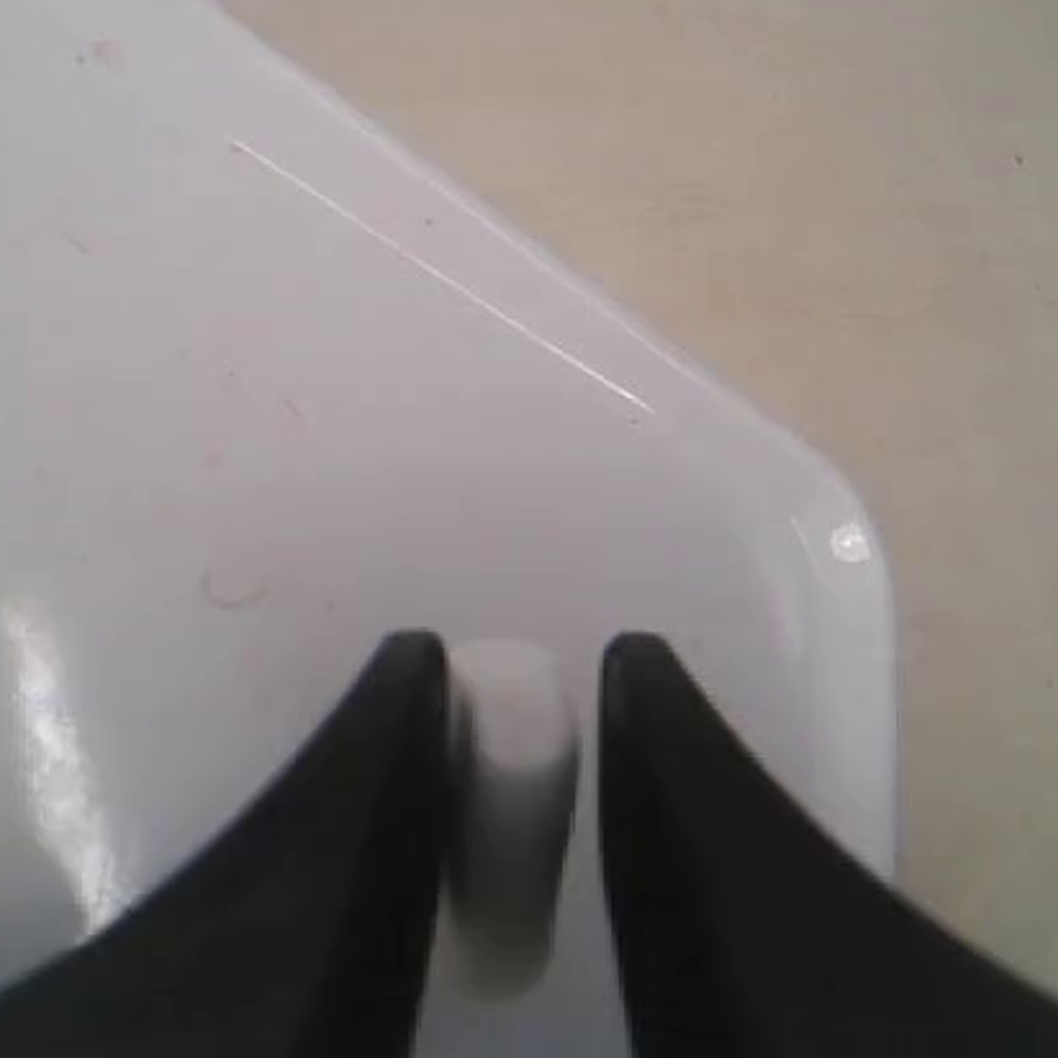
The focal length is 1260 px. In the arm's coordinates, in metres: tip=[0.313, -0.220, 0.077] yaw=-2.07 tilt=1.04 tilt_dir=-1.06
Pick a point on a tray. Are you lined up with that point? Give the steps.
Tray: at (86, 337)
Where the gripper would land if lowered vertically: (129, 810)
Gap right in the image ≈ -0.015 m
Gap up in the image ≈ 0.068 m
Image right, in the arm's axes = (cos(yaw), sin(yaw)) = (cos(-2.07), sin(-2.07)) = (-0.479, -0.878)
Image up, in the arm's axes = (-sin(yaw), cos(yaw)) = (0.878, -0.479)
Move = gap right · image right + gap up · image up = -0.015 · (-0.479, -0.878) + 0.068 · (0.878, -0.479) = (0.067, -0.019) m
Target = tip + move = (0.313, -0.220) + (0.067, -0.019) = (0.380, -0.239) m
Length of the move = √(0.067² + (-0.019)²) = 0.070 m
Lined up (within 0.02 m)? 0.070 ≥ 0.02, so no
